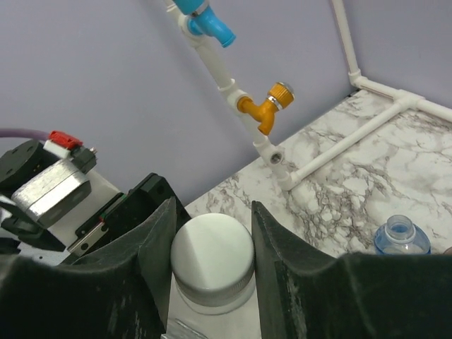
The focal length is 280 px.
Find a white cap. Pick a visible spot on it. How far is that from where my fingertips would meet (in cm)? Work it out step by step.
Where the fingertips would meet: pixel (217, 207), depth: about 14.9 cm
White cap: pixel (212, 248), depth: about 13.0 cm
Ahead = object depth - fingertip depth = 13.0 - 14.9 = -1.9 cm
Right of the fingertips: about -0.1 cm
Down from the fingertips: about 1.7 cm
Distance = sqrt(ahead^2 + right^2 + down^2) = sqrt((-1.9)^2 + (-0.1)^2 + 1.7^2) = 2.6 cm
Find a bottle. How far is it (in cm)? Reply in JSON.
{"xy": [399, 236], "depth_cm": 31.9}
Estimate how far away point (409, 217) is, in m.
0.518
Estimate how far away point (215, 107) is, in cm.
74.0
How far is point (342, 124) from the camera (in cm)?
75.3
